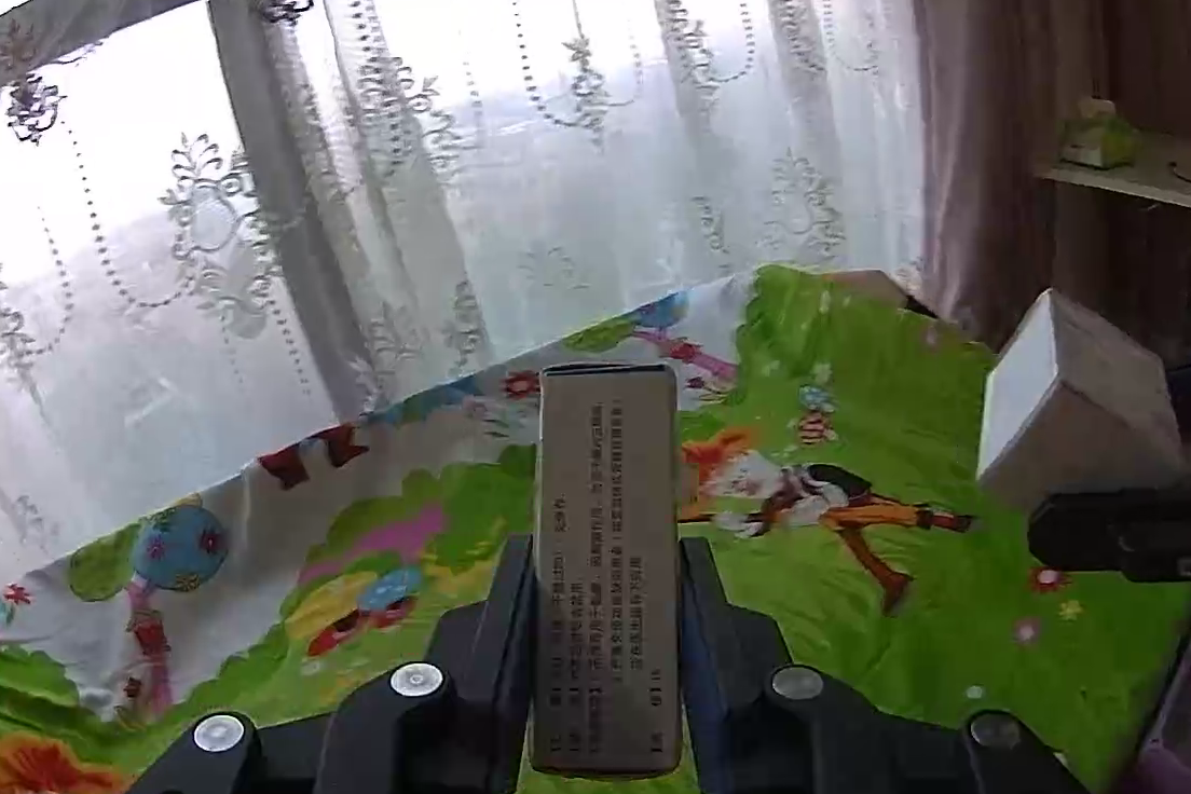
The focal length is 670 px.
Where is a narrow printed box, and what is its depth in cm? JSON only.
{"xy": [606, 569], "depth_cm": 10.5}
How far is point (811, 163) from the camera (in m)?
0.896
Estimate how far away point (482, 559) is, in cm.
50.0
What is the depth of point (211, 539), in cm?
51.7
